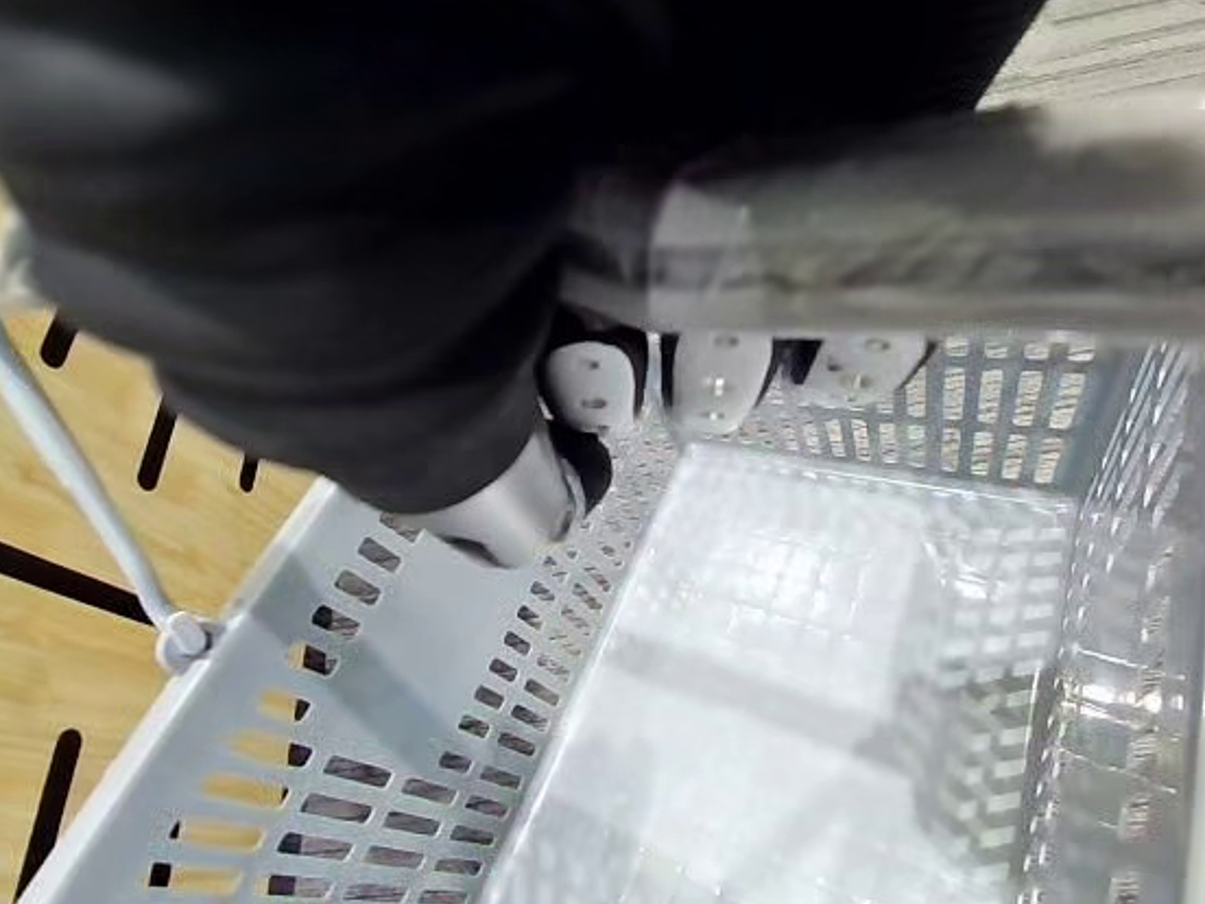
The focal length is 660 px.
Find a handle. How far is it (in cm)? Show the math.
Location: (955, 228)
Endpoints: (931, 121), (931, 332)
Apparent size = 332 - 121 = 211 px
Actual size: about 1.7 cm
Depth = focal length * actual size / apparent size = 660 * 1.7 / 211 = 5.3 cm
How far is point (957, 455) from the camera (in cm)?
31.0
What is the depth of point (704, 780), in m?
0.308
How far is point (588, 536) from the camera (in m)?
0.335
